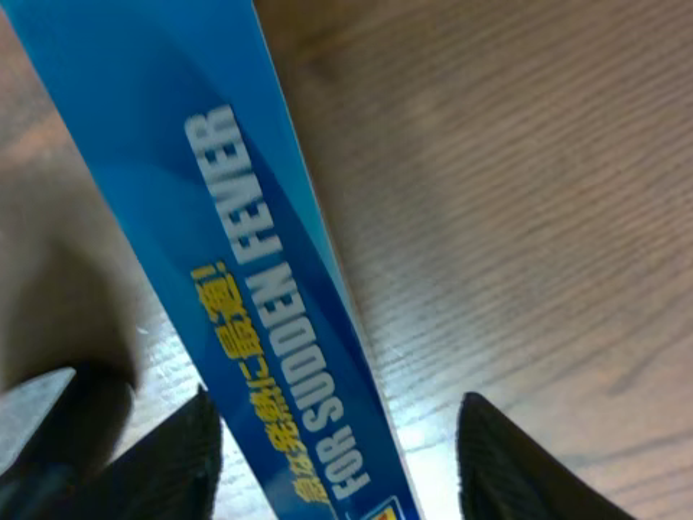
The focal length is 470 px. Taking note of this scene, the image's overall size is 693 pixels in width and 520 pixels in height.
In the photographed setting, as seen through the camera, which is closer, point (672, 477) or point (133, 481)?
point (133, 481)

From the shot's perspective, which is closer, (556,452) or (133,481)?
(133,481)

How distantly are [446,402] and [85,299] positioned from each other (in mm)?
146

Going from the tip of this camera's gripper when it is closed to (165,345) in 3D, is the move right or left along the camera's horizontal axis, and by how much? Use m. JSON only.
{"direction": "left", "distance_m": 0.066}

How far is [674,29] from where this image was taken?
0.156 meters

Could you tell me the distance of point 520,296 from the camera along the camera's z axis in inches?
7.28

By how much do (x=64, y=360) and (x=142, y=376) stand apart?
28 mm

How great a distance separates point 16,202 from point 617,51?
8.03 inches

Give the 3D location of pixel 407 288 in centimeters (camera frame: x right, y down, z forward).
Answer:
(2.3, 1.1, 17.7)

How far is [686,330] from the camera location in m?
0.201

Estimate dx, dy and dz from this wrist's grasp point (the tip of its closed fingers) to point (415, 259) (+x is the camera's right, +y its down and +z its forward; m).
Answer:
(0.027, -0.035, 0.079)

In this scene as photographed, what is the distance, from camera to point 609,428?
0.216 meters

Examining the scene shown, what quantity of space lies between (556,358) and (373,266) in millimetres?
92

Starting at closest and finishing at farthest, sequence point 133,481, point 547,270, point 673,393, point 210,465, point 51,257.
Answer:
1. point 133,481
2. point 210,465
3. point 51,257
4. point 547,270
5. point 673,393

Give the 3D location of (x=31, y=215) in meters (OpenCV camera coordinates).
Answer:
(-0.103, -0.014, 0.150)

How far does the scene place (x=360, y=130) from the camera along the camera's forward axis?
155 millimetres

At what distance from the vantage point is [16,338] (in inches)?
6.46

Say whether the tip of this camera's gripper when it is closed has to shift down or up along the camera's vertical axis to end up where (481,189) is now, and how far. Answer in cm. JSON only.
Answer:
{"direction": "up", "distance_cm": 5.9}

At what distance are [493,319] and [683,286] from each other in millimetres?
82

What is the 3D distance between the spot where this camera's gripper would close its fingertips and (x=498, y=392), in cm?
12.6

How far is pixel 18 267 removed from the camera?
0.155m

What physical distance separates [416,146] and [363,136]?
0.061ft

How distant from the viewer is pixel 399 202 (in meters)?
0.165

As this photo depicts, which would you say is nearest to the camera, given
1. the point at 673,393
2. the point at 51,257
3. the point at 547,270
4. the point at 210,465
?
the point at 210,465

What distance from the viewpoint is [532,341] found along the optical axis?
19.3 cm

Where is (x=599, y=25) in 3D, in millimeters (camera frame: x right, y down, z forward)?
(83, -77, 153)
